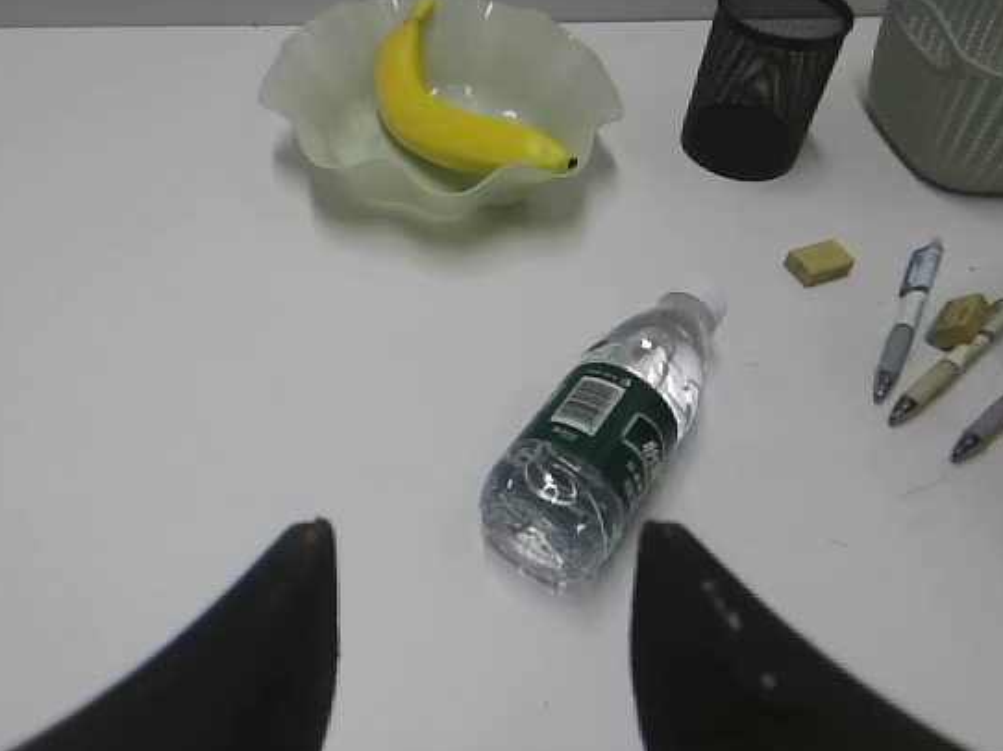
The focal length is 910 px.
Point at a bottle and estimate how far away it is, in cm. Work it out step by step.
Pixel: (563, 494)
Edge pixels: (554, 393), (661, 459)
Span in the image = √((661 - 554)² + (459 - 393)²) = 126 px
Actual span ≈ 5.3 cm
Depth = focal length × actual span / span in the image = 910 × 5.3 / 126 = 38.3 cm
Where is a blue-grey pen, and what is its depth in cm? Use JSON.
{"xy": [920, 272], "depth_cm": 52.8}
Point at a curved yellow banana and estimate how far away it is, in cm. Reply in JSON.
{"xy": [456, 139], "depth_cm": 53.2}
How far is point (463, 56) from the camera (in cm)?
61.9
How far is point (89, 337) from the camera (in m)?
0.459
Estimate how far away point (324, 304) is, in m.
0.485
